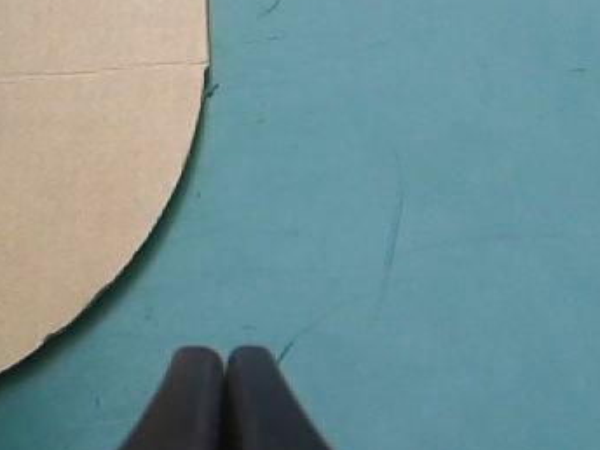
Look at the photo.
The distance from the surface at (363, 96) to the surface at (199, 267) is 2.7 inches.
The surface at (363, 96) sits 9.6 inches from the camera.
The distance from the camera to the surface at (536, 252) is 9.0 inches.
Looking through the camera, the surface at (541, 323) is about 8.8 inches away.
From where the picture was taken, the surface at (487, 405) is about 8.5 inches away.
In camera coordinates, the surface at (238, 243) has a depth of 9.0 inches.
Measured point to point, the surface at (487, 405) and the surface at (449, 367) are 0.5 inches apart.
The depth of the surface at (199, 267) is 8.9 inches.
